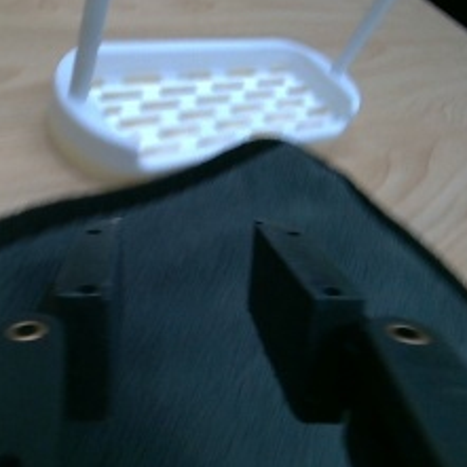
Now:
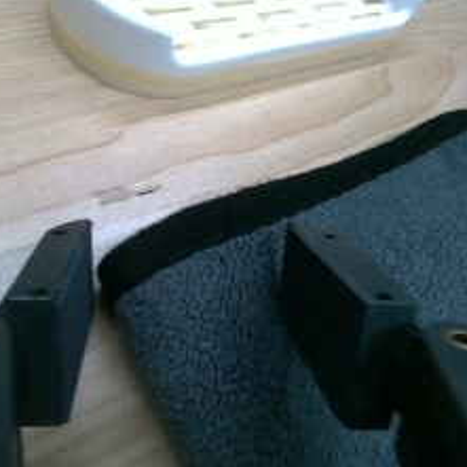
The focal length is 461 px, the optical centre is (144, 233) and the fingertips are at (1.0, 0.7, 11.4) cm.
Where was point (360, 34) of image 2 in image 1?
[303, 140]
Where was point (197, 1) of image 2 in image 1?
[166, 113]
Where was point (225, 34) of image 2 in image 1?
[185, 142]
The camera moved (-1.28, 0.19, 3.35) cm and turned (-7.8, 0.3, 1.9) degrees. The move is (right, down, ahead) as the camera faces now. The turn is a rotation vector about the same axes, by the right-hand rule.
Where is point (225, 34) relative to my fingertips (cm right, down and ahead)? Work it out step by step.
In image 1: (185, 142)
Lens distortion: small
Without the rotation = (185, 142) rotated by (7.8, -0.3, -1.9) degrees = (180, 73)
Parallax in x = 180 - 225 = -45 px
Pixels from centre = 180 - 144 = 36 px
Depth = (focal length · move right - pixels from centre · move ahead) / parallax = (461 · (-1.28) - 36 · 3.35) / (-45) = (-590.08 - 120.6) / (-45) = -710.68 / (-45) = 15.8 cm
Right of the camera = (x - centre x) · depth / focal length = (225 - 144) · 15.8 / 461 = 2.8 cm
Down from the camera = (y - centre y) · depth / focal length = (34 - 233) · 15.8 / 461 = -6.8 cm
From the fingertips = (right, down, depth) - fingertips = (2.8, -6.8, 15.8) - (1.0, 0.7, 11.4) = (1.8, -7.5, 4.4) cm
If I closed now, would that point be between the fingertips? no
